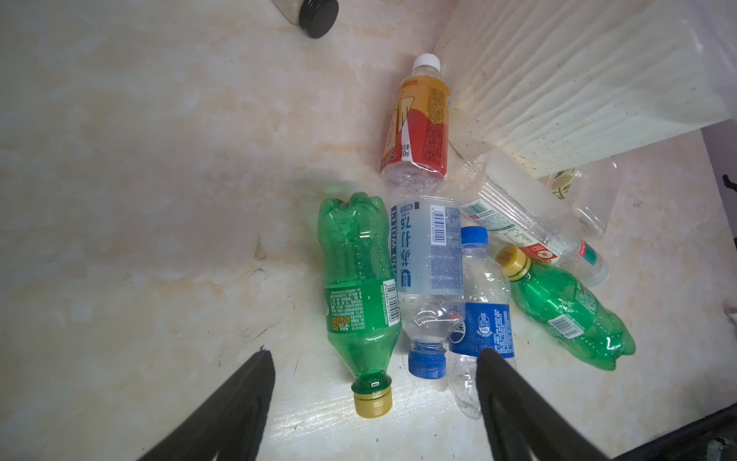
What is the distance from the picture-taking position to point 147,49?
22.4 centimetres

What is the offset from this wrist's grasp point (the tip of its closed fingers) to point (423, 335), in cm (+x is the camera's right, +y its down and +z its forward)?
(4.3, 3.6, 11.5)

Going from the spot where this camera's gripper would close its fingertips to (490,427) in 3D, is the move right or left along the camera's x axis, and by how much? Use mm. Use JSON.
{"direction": "right", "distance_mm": 39}

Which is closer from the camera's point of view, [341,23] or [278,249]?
[278,249]

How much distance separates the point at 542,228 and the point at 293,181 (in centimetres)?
24.5

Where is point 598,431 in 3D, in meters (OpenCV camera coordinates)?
(0.263, 0.227, 0.298)

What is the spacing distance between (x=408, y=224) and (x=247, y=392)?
0.16 meters

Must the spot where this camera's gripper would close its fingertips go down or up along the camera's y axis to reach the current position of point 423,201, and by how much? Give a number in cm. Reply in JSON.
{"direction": "up", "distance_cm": 6.7}

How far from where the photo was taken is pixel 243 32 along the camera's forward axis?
9.95 inches

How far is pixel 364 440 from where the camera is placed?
0.22 metres

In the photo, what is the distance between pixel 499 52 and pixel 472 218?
140mm

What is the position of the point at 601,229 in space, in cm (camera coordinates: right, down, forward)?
(25.2, 0.8, 28.2)

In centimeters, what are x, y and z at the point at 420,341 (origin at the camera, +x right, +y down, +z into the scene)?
(4.1, 9.3, 21.4)

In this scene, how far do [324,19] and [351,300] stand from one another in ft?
0.85

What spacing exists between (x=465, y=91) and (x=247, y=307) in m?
0.27

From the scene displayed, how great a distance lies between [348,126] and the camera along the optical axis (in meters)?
0.27

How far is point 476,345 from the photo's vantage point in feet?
0.71

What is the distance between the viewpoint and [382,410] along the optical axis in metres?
0.19

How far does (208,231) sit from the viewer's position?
0.702 feet

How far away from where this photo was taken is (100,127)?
0.20 metres

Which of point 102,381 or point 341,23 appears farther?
point 341,23

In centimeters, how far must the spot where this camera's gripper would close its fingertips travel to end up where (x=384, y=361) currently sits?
10.8

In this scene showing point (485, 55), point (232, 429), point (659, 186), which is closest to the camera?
point (232, 429)

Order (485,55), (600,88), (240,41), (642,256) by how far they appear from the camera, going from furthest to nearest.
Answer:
(642,256) > (240,41) > (485,55) > (600,88)

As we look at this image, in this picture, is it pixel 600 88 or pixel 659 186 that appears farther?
pixel 659 186

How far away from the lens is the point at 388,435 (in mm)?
229

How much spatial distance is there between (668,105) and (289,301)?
11.93 inches
